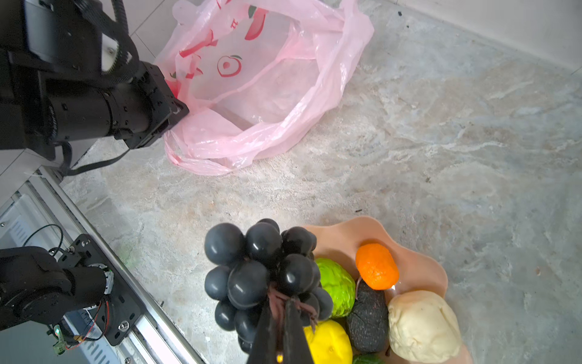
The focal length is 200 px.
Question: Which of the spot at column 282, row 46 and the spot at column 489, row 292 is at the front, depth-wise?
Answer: The spot at column 489, row 292.

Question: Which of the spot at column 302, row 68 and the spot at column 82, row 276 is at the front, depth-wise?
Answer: The spot at column 82, row 276.

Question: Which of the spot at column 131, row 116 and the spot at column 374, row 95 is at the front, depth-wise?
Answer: The spot at column 131, row 116.

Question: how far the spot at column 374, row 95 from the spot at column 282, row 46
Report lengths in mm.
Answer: 223 mm.

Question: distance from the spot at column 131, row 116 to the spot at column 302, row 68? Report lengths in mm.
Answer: 332 mm.

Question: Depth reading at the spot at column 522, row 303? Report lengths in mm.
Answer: 279 mm.

